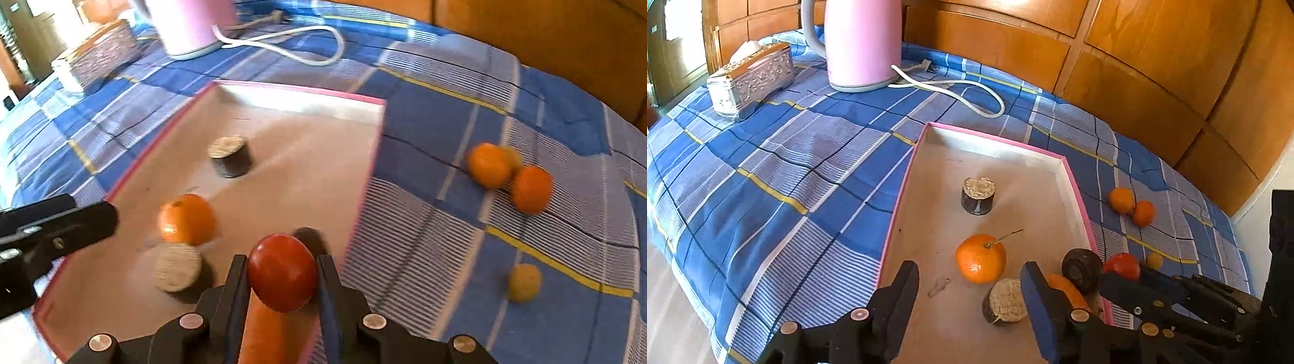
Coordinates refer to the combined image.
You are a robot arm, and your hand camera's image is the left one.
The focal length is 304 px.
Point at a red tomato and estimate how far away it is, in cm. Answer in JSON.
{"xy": [282, 273], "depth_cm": 10.5}
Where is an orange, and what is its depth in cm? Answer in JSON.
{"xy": [186, 219], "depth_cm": 19.4}
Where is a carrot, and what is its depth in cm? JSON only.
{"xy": [261, 361], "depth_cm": 13.2}
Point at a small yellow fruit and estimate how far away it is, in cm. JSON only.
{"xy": [523, 282], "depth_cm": 14.0}
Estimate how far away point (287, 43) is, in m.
0.432
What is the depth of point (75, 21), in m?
2.277
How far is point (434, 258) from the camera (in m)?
0.183
